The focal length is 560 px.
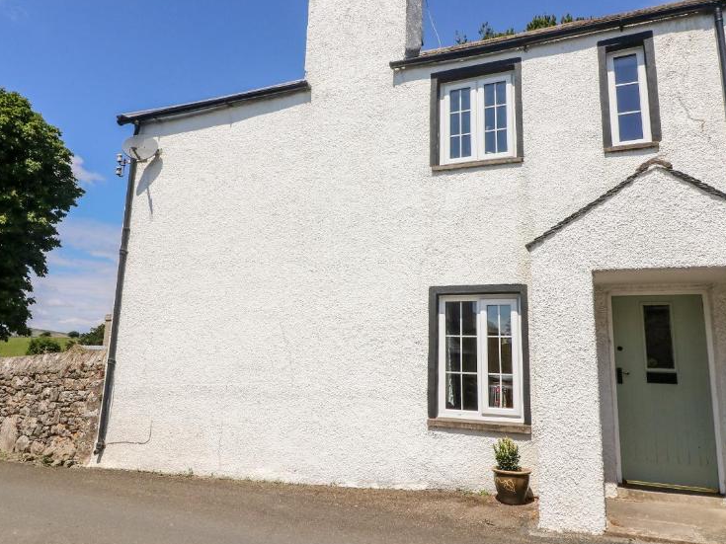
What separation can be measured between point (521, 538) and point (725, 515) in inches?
91.1

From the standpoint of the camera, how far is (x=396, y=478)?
7.79 metres

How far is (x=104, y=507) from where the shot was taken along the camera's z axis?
7216 millimetres

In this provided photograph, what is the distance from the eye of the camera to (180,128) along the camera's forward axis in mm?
10571

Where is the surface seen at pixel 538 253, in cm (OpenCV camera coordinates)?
(198, -22, 634)

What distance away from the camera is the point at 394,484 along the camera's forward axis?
7.79 m

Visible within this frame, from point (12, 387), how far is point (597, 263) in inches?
433

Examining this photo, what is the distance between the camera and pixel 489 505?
689cm

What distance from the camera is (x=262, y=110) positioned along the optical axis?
982 centimetres

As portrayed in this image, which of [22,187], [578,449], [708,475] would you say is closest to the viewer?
[578,449]

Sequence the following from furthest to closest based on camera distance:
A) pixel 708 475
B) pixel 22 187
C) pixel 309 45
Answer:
pixel 22 187 → pixel 309 45 → pixel 708 475

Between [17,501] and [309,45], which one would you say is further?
[309,45]

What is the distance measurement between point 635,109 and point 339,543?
21.1 ft

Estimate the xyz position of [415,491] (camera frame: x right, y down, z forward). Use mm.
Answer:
(691, 2871, 7586)

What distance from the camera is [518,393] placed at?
7365mm

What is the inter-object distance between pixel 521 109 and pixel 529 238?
1.90 metres

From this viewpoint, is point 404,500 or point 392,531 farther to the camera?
point 404,500

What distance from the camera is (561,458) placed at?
5.91 m

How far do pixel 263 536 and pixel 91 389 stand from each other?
582 centimetres

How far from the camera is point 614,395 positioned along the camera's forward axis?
7.26 metres

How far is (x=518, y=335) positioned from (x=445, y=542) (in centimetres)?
280

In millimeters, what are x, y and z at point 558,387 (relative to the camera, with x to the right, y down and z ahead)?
(2052, 1202, 5998)
